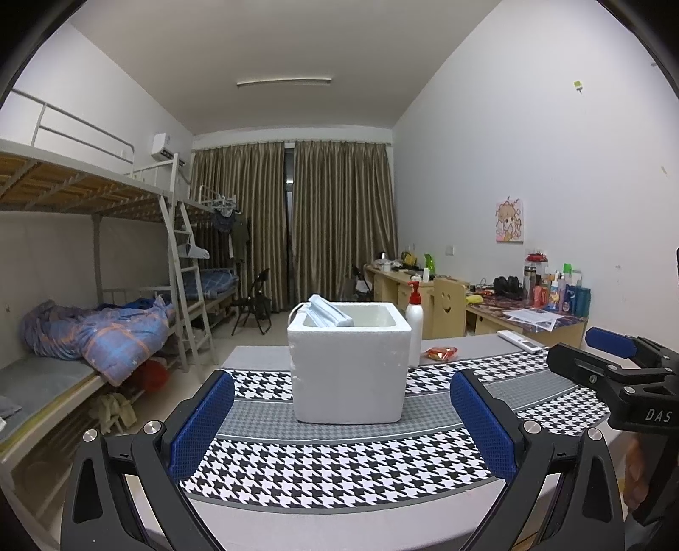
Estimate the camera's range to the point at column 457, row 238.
2.25 metres

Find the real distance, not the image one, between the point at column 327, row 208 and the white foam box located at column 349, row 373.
3.76 metres

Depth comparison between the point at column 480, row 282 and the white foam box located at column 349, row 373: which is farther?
the point at column 480, row 282

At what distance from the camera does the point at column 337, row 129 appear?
3.66 metres

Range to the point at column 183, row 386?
1.67 metres

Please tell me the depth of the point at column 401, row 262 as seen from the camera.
3.26 metres

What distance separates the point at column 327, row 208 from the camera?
3.83 metres

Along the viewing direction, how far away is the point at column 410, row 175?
3.24 metres

